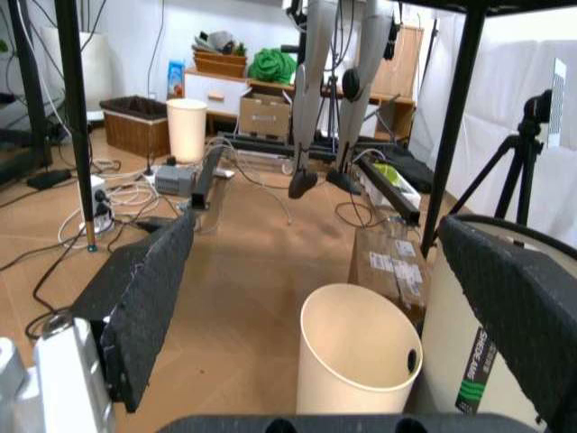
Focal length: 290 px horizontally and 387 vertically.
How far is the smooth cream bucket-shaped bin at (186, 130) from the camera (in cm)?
174.8
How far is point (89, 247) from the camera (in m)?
1.072
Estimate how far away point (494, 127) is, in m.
1.569
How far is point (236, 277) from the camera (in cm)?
107.6
